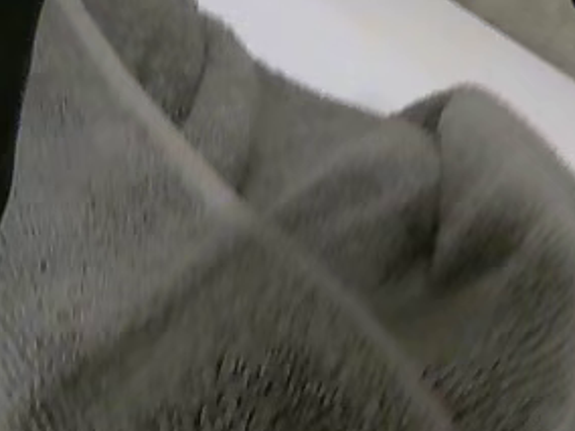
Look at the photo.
[INFO] the surface at (474, 77) range from camera: 557 millimeters.
[INFO] depth at the surface at (519, 98): 556 millimeters.
[INFO] the surface at (474, 77) ↔ the surface at (442, 25) distance: 66 millimeters.
[INFO] sensor-to-surface at (397, 15) distance: 591 millimeters.
